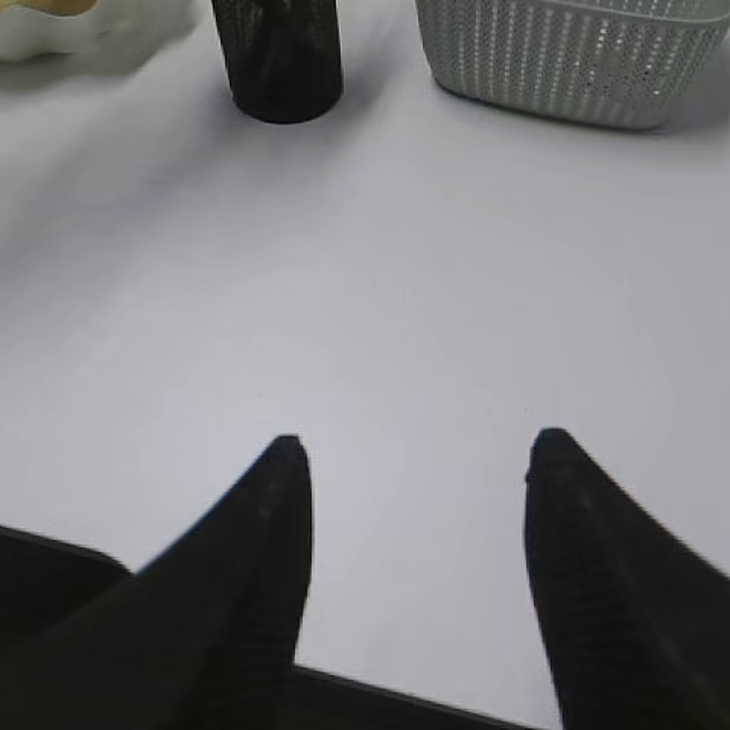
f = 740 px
- the basket near 595,61 distance (gripper tips): 391 millimeters
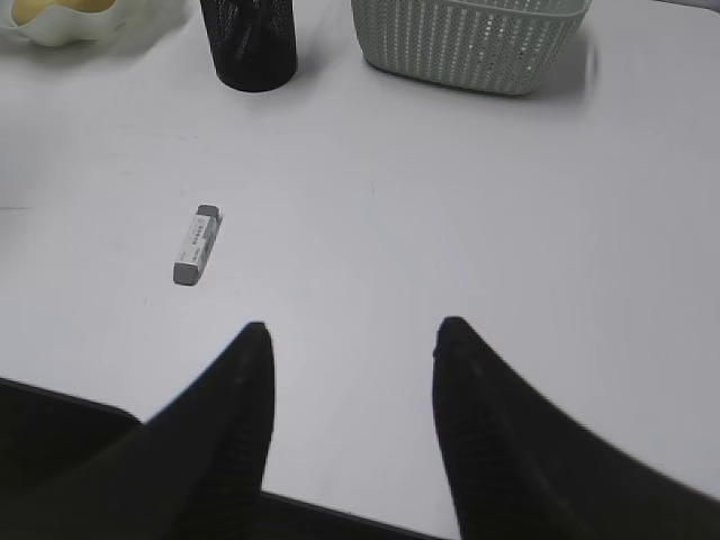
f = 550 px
- the pen holder near 251,33 distance (gripper tips): 395 millimeters
